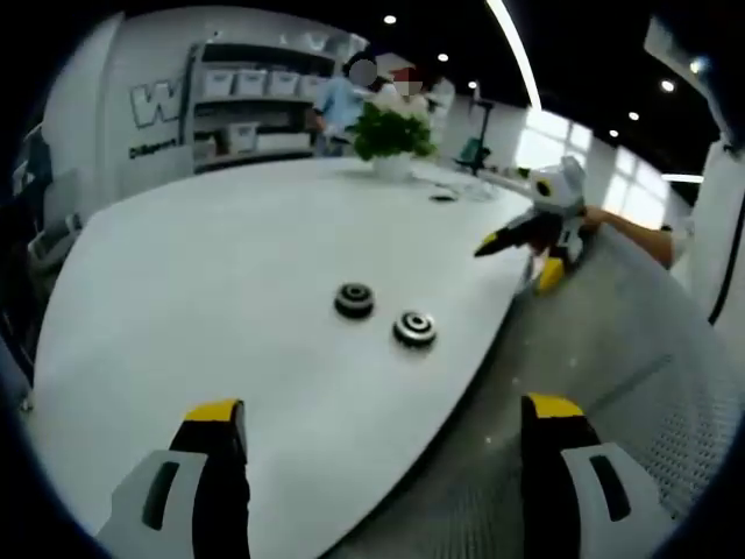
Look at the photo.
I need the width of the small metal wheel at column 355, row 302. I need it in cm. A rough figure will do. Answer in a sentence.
The breadth of the small metal wheel at column 355, row 302 is about 4 cm.
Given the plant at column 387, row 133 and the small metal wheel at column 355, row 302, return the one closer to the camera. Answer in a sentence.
When the plant at column 387, row 133 and the small metal wheel at column 355, row 302 are compared by distance to the camera, the closer is the small metal wheel.
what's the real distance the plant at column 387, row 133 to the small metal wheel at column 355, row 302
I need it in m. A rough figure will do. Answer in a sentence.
The actual distance between the plant at column 387, row 133 and the small metal wheel at column 355, row 302 is close to 0.78 m.
